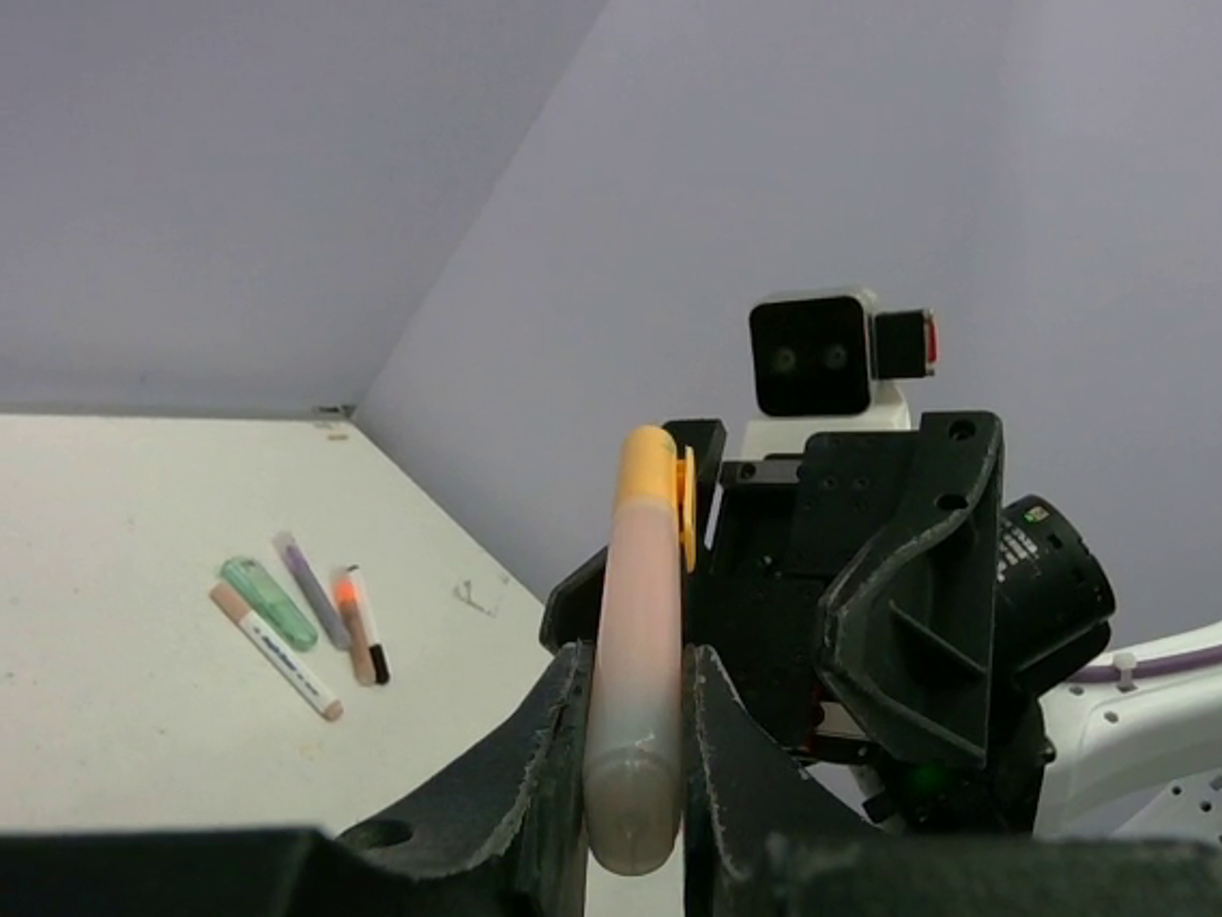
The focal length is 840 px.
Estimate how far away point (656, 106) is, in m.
0.83
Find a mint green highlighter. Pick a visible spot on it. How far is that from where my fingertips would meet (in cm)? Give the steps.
Where the fingertips would meet: at (654, 660), depth ≈ 14.8 cm
Mint green highlighter: at (245, 574), depth ≈ 57.9 cm
Ahead = object depth - fingertip depth = 57.9 - 14.8 = 43.1 cm
Right of the fingertips ≈ -30.8 cm
Down from the fingertips ≈ 1.2 cm
Distance = √(ahead² + right² + down²) = √(43.1² + (-30.8)² + 1.2²) = 53.0 cm
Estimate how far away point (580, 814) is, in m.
0.12
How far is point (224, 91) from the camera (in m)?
0.58
